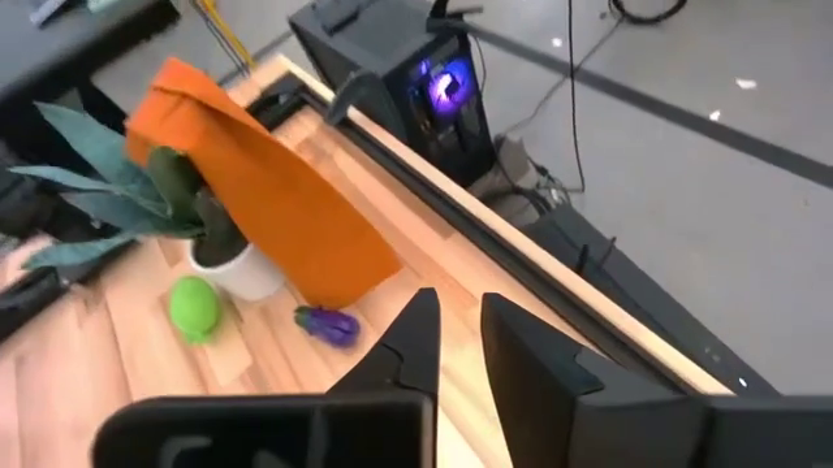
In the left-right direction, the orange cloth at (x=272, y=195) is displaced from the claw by 13.1 centimeters to the left.
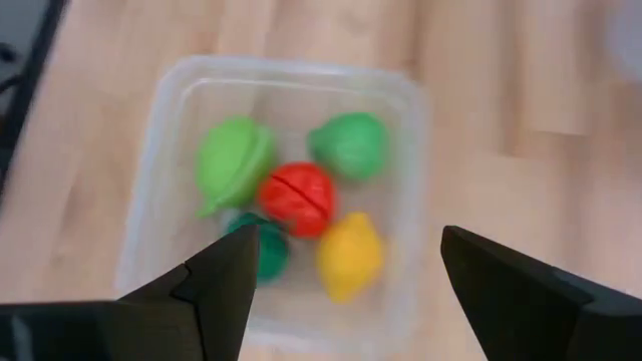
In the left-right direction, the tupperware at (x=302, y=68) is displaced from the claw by 2.2 centimeters to the left.
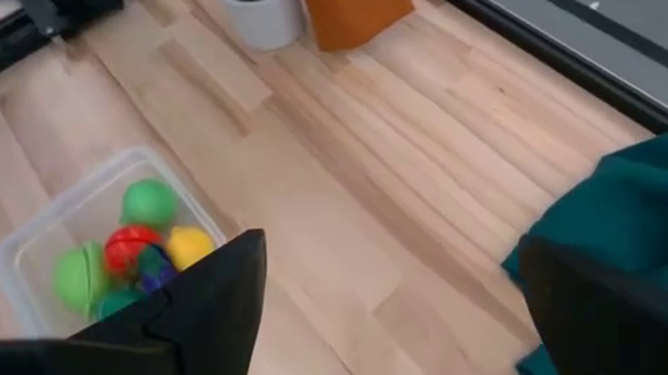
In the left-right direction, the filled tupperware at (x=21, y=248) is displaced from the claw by 31.5 centimeters to the left.
